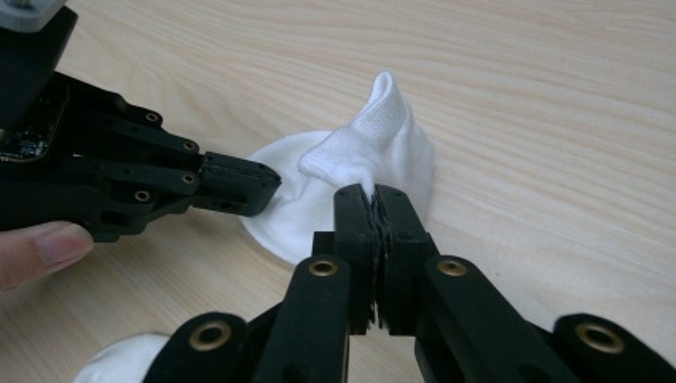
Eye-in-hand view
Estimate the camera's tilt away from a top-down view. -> 30 deg
